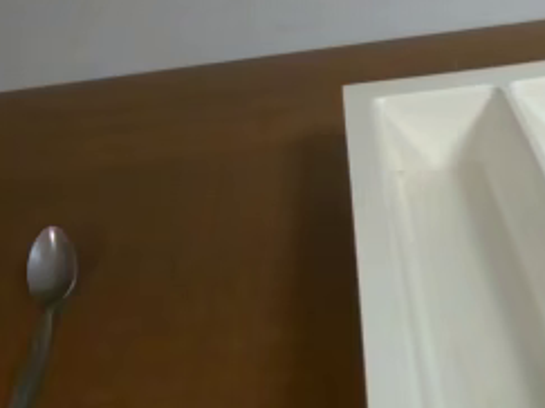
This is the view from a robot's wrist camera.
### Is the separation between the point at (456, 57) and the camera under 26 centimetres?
no

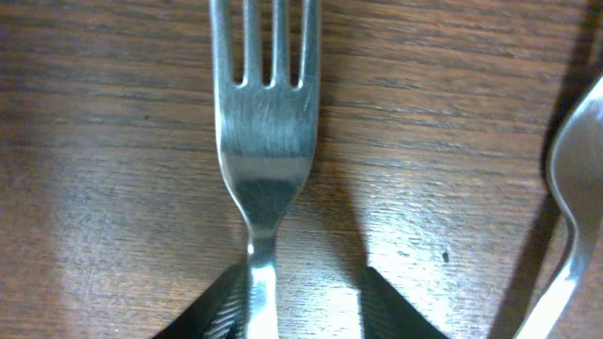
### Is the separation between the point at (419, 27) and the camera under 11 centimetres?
yes

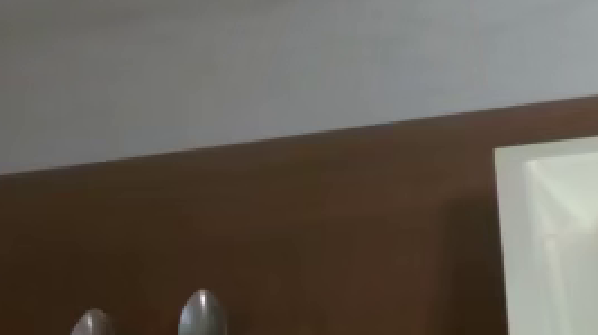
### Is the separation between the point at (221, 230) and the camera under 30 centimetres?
no

